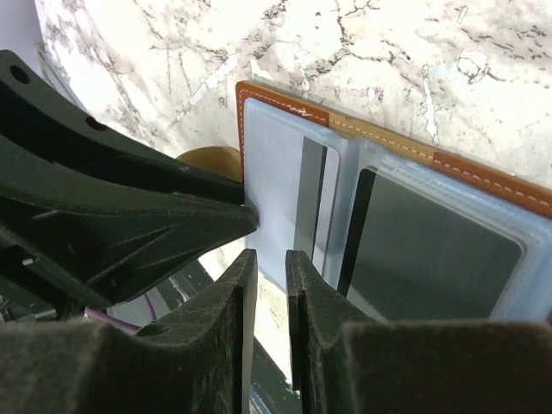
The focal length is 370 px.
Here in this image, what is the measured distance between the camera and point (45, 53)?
0.550 m

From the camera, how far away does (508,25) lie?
8.9 centimetres

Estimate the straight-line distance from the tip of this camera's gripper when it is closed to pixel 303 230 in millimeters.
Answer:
24

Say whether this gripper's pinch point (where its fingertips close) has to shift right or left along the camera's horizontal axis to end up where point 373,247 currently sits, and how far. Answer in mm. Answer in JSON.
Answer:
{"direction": "right", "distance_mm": 37}

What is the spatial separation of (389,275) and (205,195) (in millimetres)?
100

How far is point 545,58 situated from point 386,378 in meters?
0.092

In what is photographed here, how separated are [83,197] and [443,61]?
13.1cm

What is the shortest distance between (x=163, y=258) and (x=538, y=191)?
0.157 metres

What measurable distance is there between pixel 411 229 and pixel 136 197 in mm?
109

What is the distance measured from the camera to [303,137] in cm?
14.9

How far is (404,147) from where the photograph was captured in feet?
0.392

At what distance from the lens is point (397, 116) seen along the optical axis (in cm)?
12.2

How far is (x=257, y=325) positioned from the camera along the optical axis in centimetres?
25.5

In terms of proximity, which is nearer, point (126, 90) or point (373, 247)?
point (373, 247)

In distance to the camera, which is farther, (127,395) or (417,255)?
(417,255)

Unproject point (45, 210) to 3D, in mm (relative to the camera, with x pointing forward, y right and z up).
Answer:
(147, -89, -1)

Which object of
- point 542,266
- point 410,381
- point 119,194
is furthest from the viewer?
point 119,194

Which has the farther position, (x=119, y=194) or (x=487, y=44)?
(x=119, y=194)

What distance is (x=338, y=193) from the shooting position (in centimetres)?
14.2

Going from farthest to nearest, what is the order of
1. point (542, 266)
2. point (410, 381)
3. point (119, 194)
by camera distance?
point (119, 194) > point (542, 266) > point (410, 381)

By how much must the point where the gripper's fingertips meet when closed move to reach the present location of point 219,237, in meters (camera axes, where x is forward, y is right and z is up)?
(0.037, -0.027, 0.004)

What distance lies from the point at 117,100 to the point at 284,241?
0.254 metres

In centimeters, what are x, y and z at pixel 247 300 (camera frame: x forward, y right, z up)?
(10.0, -0.8, -2.5)

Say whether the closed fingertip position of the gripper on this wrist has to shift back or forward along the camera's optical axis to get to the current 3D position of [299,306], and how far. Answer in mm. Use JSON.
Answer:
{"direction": "back", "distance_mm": 61}

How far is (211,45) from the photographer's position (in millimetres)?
197

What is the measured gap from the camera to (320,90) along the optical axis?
0.146m

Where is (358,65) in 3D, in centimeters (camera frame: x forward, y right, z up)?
(12.8, 2.8, 4.9)
